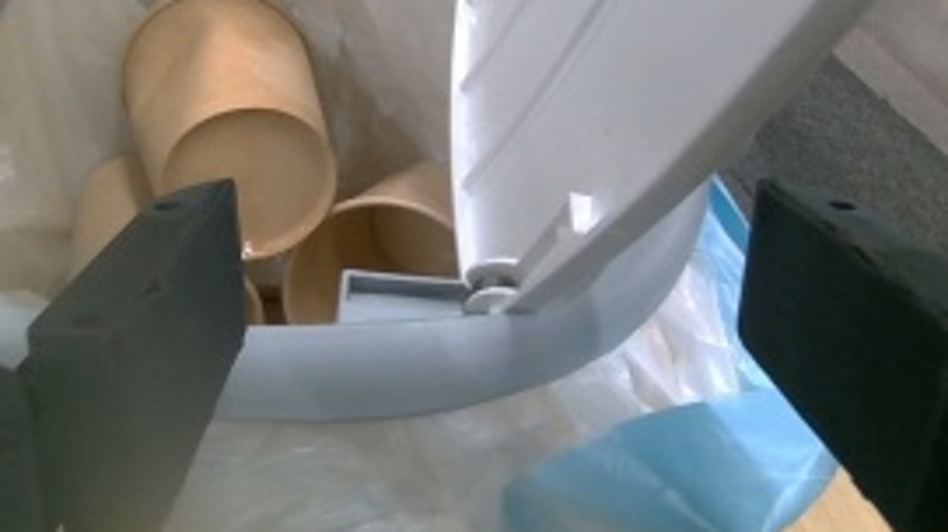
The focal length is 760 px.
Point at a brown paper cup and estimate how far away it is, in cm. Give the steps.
Location: (218, 71)
Endpoints: (137, 146), (317, 99)
Size in pixels = sqrt((317 - 137)^2 + (146 - 99)^2) = 186 px
Actual size ≈ 5.8 cm
Distance from the camera = focal length * actual size / size in pixels = 760 * 5.8 / 186 = 23.7 cm
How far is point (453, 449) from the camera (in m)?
0.132
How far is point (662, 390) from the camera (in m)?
0.132
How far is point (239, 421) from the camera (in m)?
0.122
